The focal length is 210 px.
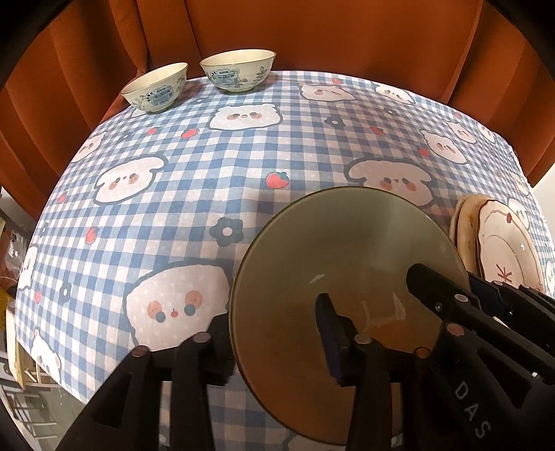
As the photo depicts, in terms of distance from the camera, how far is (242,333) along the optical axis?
0.078 metres

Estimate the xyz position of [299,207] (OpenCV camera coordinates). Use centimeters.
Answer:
(0.9, -1.7, 10.1)

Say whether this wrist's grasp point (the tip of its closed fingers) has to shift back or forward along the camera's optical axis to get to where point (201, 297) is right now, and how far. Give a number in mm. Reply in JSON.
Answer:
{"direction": "forward", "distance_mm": 22}

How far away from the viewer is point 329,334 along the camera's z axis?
0.082 m

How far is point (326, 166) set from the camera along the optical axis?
21.6cm

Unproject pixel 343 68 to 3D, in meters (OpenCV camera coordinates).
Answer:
(0.140, -0.382, 0.336)

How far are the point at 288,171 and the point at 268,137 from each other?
2.56 inches

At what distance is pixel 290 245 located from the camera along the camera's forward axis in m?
0.106

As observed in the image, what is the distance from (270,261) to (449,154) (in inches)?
14.33

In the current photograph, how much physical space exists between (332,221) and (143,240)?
0.556ft

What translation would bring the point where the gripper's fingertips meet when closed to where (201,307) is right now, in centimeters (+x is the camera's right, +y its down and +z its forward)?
(-5.9, 1.5, 1.9)

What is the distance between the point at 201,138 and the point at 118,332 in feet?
0.785

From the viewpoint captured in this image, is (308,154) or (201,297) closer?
(201,297)

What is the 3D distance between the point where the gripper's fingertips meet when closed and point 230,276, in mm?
49

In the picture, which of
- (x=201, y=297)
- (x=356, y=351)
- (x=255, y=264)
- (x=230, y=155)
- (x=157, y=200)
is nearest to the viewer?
(x=356, y=351)

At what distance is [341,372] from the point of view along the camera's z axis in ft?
0.213

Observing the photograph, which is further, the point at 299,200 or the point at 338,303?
the point at 338,303

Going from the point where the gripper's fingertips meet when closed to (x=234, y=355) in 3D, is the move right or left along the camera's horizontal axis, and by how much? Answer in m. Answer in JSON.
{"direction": "left", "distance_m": 0.017}

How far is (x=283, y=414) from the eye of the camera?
0.212 feet

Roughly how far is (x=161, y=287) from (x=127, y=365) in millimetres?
108

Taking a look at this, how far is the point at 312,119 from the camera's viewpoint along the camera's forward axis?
0.260 meters

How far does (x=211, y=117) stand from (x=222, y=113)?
18 mm

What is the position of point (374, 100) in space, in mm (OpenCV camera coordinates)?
(179, -268, 310)

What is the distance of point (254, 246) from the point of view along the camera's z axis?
0.297 feet

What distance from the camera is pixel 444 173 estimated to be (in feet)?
0.744

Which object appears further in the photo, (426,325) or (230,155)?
(230,155)

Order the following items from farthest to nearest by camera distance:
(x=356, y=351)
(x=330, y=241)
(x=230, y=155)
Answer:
(x=230, y=155) → (x=330, y=241) → (x=356, y=351)
